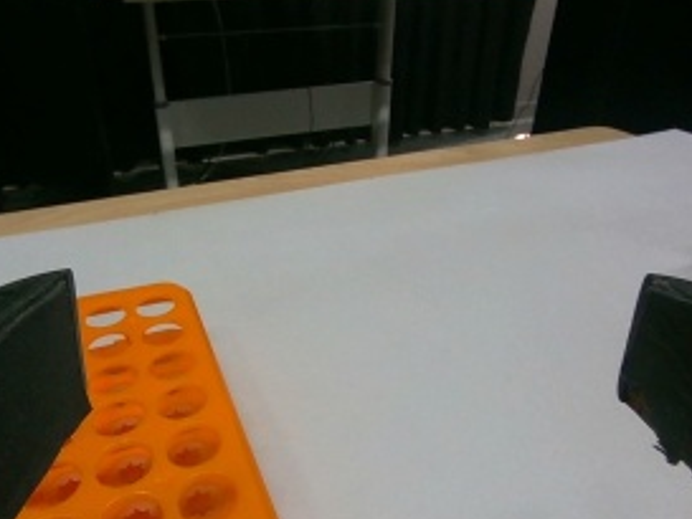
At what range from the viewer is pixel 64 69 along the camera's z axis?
59.31 inches

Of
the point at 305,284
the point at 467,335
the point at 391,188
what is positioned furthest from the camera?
the point at 391,188

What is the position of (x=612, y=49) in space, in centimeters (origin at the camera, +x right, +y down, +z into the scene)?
(62.3, -49.5, 135.9)

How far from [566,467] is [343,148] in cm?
226.8

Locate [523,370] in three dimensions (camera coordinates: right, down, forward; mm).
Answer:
(92, 58, 294)

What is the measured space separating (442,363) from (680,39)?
121.4 centimetres

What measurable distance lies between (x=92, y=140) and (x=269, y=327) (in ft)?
4.917

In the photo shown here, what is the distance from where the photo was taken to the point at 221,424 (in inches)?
7.42

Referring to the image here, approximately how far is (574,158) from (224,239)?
0.381 meters

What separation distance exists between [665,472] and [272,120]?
1737 millimetres

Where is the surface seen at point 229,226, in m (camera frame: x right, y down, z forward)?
(-0.092, -0.026, 0.430)

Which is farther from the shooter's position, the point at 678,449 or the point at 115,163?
the point at 115,163

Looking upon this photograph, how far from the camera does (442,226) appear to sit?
44.0 cm

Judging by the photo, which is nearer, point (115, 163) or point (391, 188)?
point (391, 188)

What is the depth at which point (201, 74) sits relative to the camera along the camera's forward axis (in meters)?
1.898

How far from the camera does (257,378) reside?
27.9 centimetres

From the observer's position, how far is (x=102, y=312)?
0.817 ft

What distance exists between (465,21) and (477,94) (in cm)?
34.7

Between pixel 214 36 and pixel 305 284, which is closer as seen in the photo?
pixel 305 284

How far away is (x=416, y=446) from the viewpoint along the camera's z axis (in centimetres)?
24.6

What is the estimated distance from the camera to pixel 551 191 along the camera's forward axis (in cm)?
51.0

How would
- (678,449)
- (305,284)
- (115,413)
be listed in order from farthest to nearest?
(305,284) > (115,413) > (678,449)

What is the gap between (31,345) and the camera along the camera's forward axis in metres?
0.071
